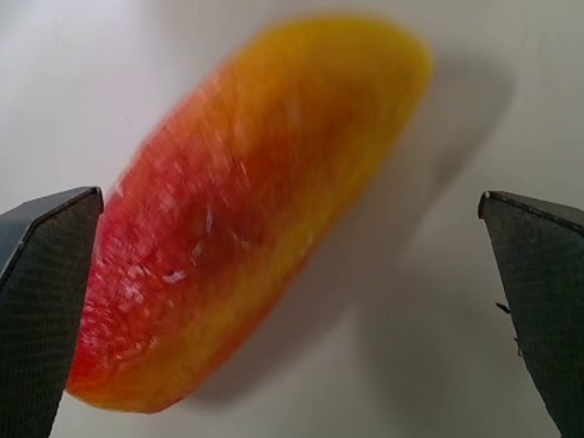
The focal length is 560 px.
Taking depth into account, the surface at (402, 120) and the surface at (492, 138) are 0.8 inches apart.
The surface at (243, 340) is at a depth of 5.0 inches.
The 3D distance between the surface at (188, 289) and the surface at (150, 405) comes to 1.0 inches.
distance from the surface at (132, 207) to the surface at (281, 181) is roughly 1.3 inches
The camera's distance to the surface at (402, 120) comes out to 5.0 inches.
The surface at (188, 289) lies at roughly 4.5 inches from the camera.
